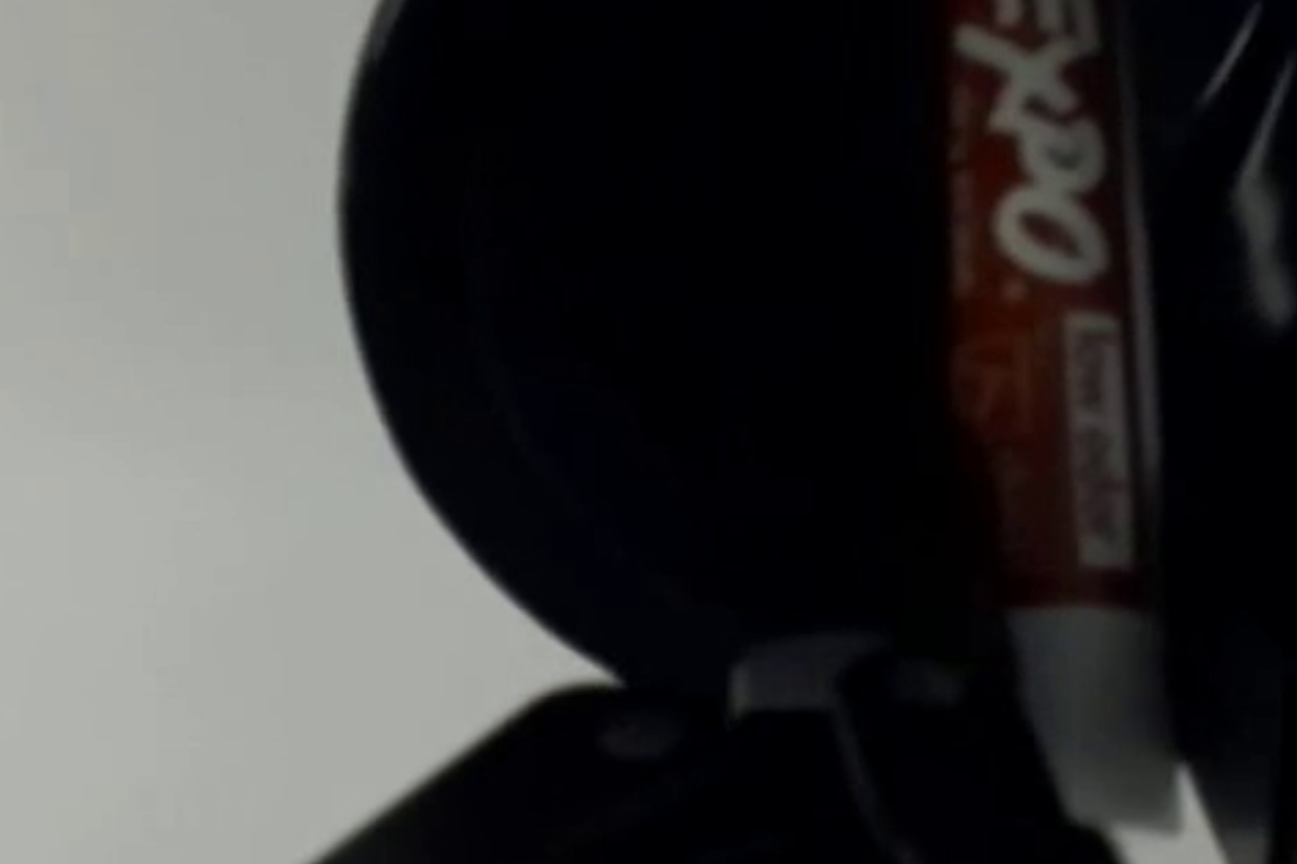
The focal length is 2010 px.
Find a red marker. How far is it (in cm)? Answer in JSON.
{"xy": [1043, 220], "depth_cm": 16.1}
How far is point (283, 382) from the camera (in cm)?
26.7
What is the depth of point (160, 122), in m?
0.25
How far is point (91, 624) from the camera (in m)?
0.29
